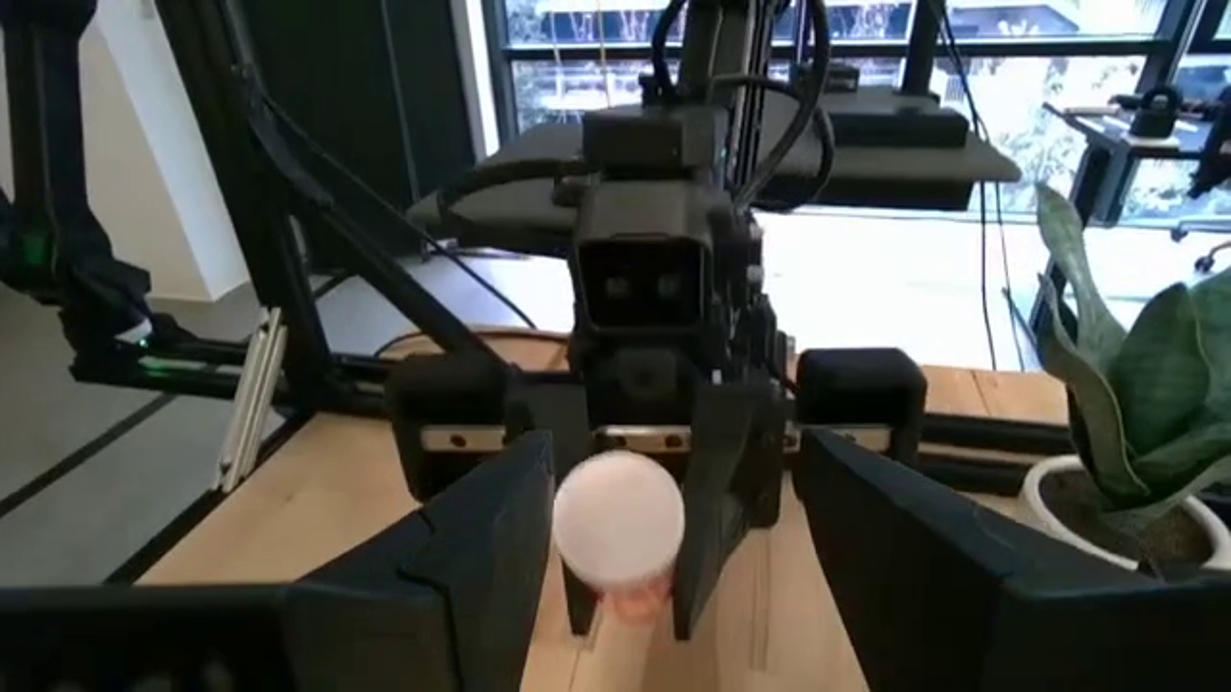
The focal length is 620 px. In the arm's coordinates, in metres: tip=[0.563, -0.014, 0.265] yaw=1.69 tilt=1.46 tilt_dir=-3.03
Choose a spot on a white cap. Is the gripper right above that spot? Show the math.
White cap: at (618, 519)
Spot straight below the gripper: (682, 554)
Error right in the image ≈ -0.012 m
Error up in the image ≈ 0.006 m
Image right, in the arm's axes = (cos(yaw), sin(yaw)) = (cos(1.69), sin(1.69)) = (-0.119, 0.993)
Image up, in the arm's axes = (-sin(yaw), cos(yaw)) = (-0.993, -0.119)
Move = error right × image right + error up × image up = -0.012 × (-0.119, 0.993) + 0.006 × (-0.993, -0.119) = (-0.005, -0.013) m
Goal = tip + move = (0.563, -0.014) + (-0.005, -0.013) = (0.558, -0.027) m
Length of the move = √((-0.005)² + (-0.013)²) = 0.014 m
Lined up (within 0.02 m)? 0.014 < 0.02, so yes
